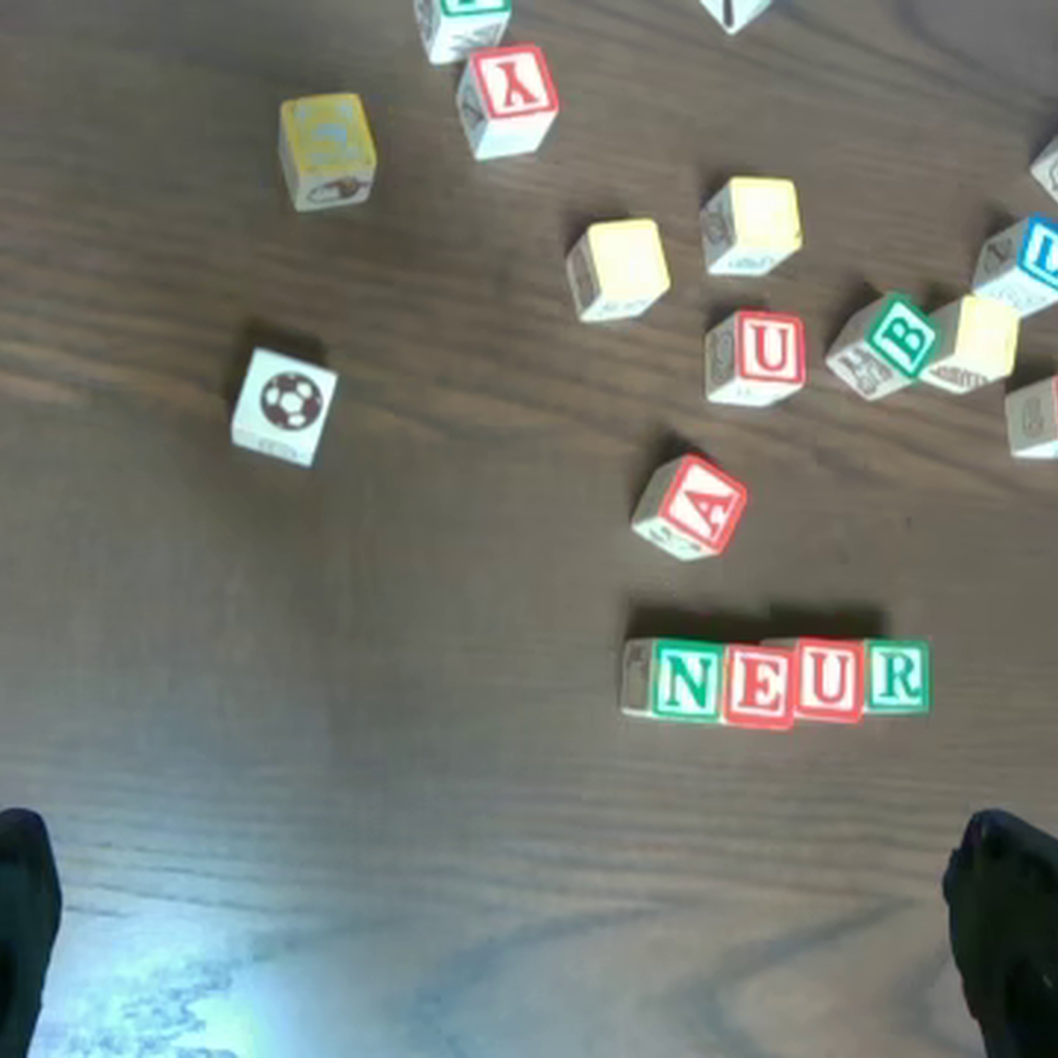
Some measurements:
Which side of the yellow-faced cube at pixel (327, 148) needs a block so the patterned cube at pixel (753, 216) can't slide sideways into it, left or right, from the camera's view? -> Right
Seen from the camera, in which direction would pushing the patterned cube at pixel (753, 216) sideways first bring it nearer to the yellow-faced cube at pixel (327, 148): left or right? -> Left
